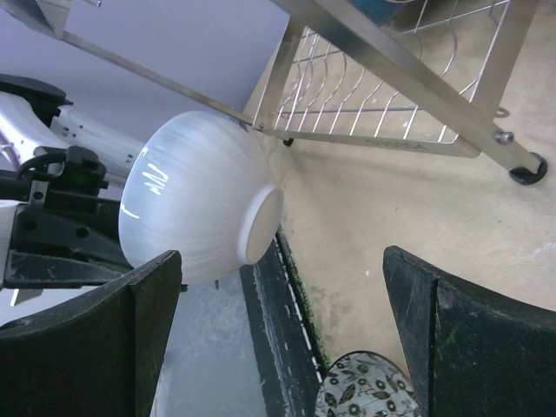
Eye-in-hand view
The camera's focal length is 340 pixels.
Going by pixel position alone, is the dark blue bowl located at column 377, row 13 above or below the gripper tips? The dark blue bowl located at column 377, row 13 appears above the gripper tips in the shot.
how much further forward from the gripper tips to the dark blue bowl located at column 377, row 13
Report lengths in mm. Approx. 305 millimetres.
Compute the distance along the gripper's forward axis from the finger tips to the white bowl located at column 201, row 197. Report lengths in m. 0.044 metres forward.
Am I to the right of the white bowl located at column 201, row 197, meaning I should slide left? Yes
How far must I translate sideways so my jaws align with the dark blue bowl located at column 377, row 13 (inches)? Around 3.9 inches right.
